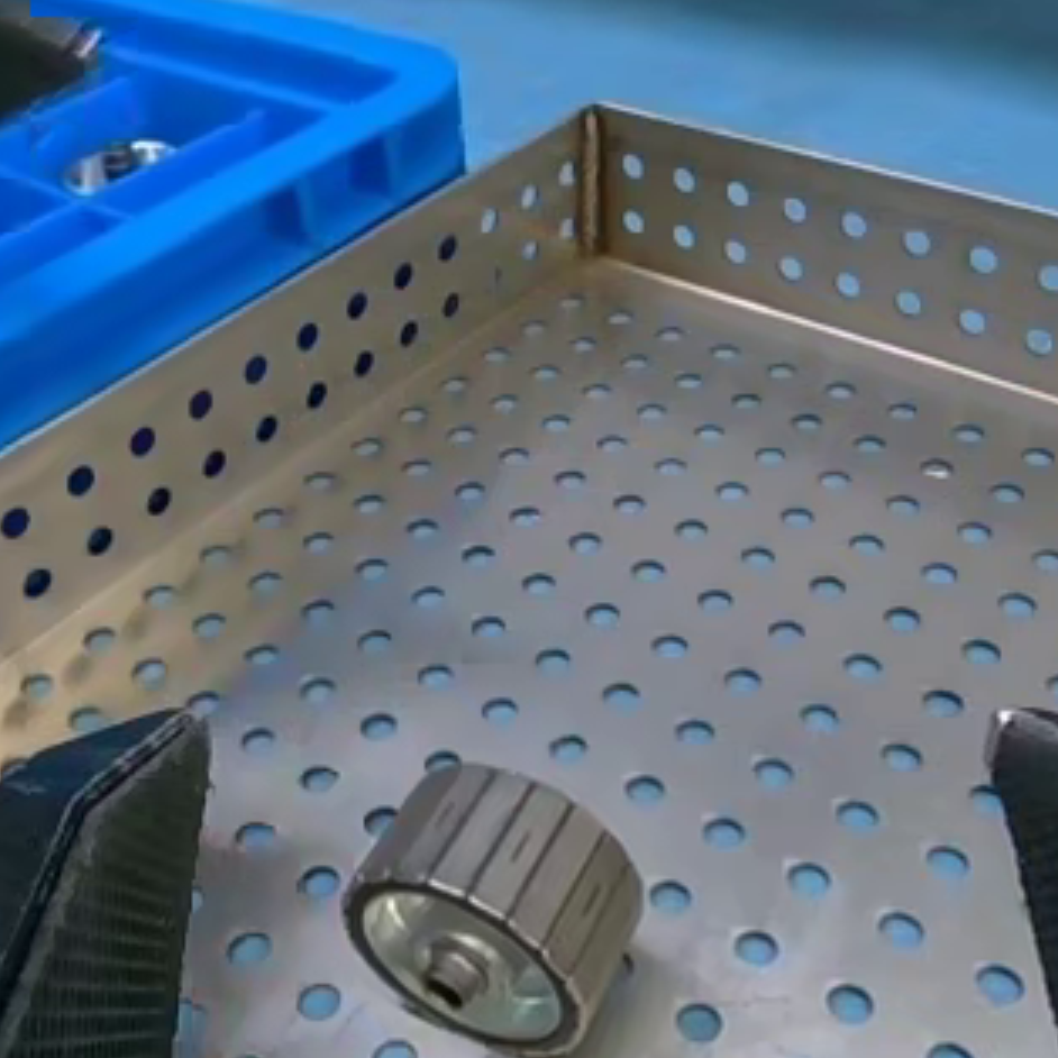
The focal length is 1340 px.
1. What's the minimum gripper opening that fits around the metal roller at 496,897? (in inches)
1.4 inches
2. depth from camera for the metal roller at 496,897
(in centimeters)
16.6 centimeters
